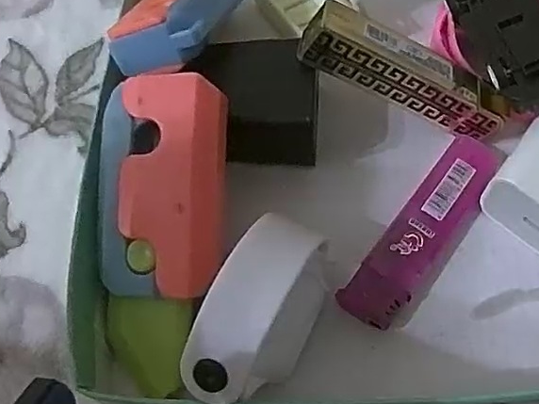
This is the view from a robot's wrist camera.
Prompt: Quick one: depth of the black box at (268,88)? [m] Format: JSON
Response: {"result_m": 0.20}

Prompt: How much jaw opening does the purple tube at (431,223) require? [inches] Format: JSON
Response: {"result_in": 1}

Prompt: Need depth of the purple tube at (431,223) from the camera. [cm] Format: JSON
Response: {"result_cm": 20}

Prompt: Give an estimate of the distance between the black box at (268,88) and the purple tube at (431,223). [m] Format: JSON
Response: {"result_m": 0.07}

